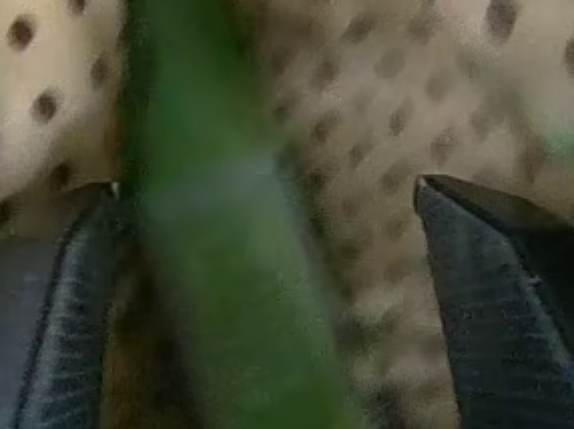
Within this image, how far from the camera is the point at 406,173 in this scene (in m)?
0.117

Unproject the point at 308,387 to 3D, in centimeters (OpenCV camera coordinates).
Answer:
(0.2, 2.1, 10.1)

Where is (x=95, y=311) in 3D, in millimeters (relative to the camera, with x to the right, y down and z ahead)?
(-18, 9, 76)

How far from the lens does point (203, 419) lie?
0.339 ft

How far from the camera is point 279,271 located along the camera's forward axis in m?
0.103

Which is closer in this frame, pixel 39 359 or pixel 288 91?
pixel 39 359

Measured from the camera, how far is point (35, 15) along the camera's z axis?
0.295ft

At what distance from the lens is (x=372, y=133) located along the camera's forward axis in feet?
0.383

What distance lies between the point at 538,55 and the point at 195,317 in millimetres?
52

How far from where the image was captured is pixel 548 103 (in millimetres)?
78

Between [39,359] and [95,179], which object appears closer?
[39,359]

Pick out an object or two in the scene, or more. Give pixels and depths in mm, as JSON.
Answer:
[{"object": "slim green marker", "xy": [215, 265], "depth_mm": 108}]

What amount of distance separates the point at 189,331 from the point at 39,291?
0.036 m

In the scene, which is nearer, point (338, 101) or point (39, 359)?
point (39, 359)

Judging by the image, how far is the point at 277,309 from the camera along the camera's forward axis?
101 millimetres

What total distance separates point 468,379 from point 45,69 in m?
0.059

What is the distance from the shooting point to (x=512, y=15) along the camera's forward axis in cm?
7.3

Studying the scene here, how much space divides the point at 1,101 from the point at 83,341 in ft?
0.102
